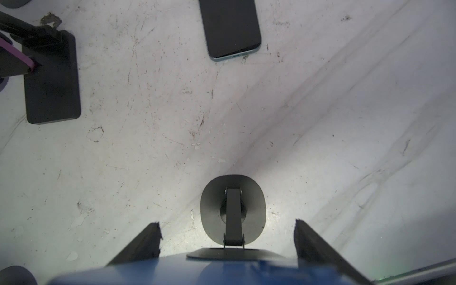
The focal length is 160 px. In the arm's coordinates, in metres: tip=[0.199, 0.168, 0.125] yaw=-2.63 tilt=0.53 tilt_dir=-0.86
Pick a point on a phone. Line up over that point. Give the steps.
Phone: at (230, 18)
Where the gripper would land: (232, 188)
Error right in the picture ~ -0.003 m
Error up in the picture ~ 0.200 m
Picture right, in the arm's axes = (cos(yaw), sin(yaw)) = (cos(-2.63), sin(-2.63)) = (-0.872, -0.490)
Picture up, in the arm's axes = (-sin(yaw), cos(yaw)) = (0.490, -0.872)
Move = error right * picture right + error up * picture up = -0.003 * (-0.872, -0.490) + 0.200 * (0.490, -0.872) = (0.101, -0.173) m
New position = tip + move = (0.199, 0.168) + (0.101, -0.173) = (0.300, -0.005) m
Length of the move = sqrt(0.101**2 + (-0.173)**2) = 0.200 m
Lined up before moving (within 0.02 m)? 0.200 >= 0.02, so no
